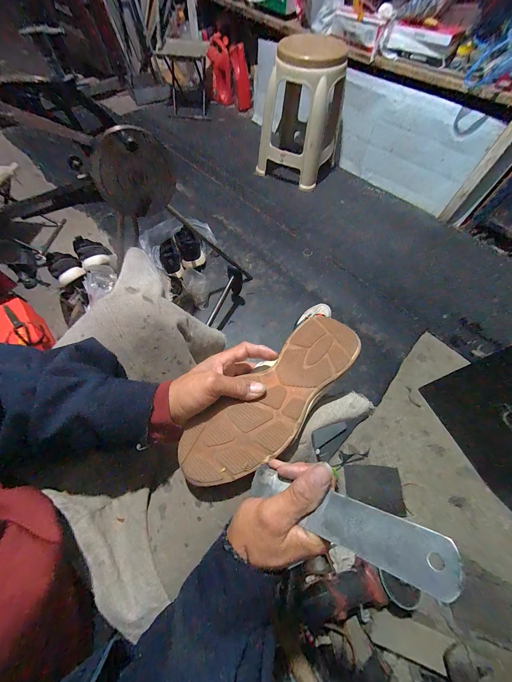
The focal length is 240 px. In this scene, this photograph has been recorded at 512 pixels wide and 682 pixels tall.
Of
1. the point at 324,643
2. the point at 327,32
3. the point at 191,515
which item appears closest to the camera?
the point at 191,515

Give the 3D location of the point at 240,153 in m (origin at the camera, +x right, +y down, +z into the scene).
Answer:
(-0.074, -0.882, 1.147)

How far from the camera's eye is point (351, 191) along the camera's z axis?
111.6 cm

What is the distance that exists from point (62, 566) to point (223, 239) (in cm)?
94.6

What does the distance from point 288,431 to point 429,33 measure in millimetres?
1321

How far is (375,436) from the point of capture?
0.708m

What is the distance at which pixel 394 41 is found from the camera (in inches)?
32.35

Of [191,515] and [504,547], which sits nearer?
[191,515]

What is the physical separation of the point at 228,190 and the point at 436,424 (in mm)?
1187

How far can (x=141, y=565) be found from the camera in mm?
259

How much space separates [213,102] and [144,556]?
185.8cm

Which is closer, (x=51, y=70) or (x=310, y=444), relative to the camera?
(x=310, y=444)

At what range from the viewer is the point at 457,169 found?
0.903m

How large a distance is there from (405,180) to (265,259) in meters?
0.720

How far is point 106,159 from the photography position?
1.550ft

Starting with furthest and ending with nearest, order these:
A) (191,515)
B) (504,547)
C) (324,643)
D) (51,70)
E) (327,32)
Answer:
(327,32) → (504,547) → (324,643) → (51,70) → (191,515)

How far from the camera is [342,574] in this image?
52.6 centimetres

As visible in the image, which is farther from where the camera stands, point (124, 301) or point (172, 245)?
point (172, 245)

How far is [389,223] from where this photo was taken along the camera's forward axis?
1.126m

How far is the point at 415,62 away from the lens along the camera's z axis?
83.1 centimetres

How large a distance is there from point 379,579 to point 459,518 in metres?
0.271

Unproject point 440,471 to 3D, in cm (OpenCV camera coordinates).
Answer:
(49.7, 35.1, 65.8)

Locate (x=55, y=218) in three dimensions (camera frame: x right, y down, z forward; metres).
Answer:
(-0.742, -0.452, 0.903)
